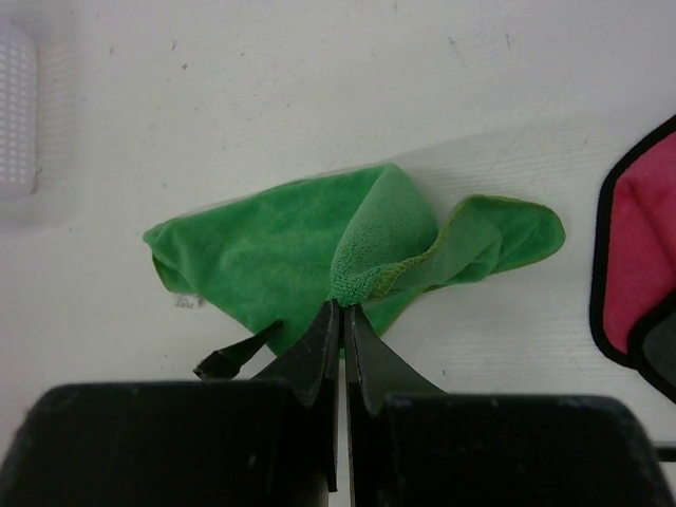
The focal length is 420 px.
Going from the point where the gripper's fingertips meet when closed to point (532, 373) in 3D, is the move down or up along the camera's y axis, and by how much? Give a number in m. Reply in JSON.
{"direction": "down", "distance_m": 0.071}

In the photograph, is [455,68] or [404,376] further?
[455,68]

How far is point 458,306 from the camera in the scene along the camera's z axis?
34.3 cm

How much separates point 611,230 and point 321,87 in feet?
0.867

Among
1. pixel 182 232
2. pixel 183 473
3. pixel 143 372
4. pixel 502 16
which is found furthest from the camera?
pixel 143 372

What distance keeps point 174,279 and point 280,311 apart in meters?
0.123

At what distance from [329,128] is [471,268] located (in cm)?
17.9

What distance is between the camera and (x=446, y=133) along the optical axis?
338 millimetres

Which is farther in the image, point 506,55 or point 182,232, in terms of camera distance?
point 182,232

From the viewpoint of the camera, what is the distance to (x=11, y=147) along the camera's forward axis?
1.568 ft

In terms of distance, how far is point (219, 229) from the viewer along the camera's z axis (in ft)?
1.275

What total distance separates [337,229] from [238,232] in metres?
0.098

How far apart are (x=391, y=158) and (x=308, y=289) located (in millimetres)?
135

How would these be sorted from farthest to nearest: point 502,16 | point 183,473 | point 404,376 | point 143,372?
point 143,372 → point 502,16 → point 404,376 → point 183,473

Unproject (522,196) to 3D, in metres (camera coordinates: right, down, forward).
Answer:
(0.136, -0.049, 0.320)

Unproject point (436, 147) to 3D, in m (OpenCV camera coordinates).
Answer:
(0.074, -0.093, 0.341)

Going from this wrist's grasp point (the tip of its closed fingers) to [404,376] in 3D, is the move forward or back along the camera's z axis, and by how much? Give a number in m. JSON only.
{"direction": "back", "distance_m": 0.067}

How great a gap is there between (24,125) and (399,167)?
463 mm

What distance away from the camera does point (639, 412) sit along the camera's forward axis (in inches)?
11.83

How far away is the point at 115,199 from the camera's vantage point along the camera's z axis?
47.5 cm

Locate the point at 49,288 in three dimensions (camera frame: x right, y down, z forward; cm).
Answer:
(-38.2, 3.7, 52.7)

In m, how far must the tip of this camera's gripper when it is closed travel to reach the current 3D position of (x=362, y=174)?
0.216

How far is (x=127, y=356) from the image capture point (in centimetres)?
48.3

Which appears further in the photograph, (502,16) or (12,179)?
(12,179)

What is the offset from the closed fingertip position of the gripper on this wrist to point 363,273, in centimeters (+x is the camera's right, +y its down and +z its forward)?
(0.8, -1.3, 1.0)

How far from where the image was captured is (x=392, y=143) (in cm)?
35.4

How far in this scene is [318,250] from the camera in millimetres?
363
